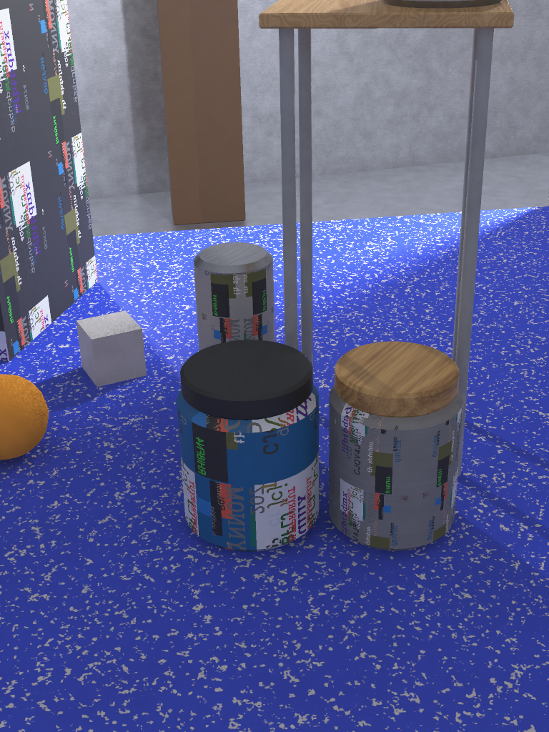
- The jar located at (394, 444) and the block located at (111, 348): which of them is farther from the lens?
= block
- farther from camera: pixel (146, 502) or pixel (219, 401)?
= pixel (146, 502)
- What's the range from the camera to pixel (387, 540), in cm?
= 56.2
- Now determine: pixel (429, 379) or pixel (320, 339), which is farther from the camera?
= pixel (320, 339)
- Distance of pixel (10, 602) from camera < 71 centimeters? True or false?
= true
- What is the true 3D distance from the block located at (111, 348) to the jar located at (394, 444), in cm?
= 30.4
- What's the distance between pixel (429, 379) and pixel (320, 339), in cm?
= 30.5
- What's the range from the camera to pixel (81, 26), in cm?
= 351.9
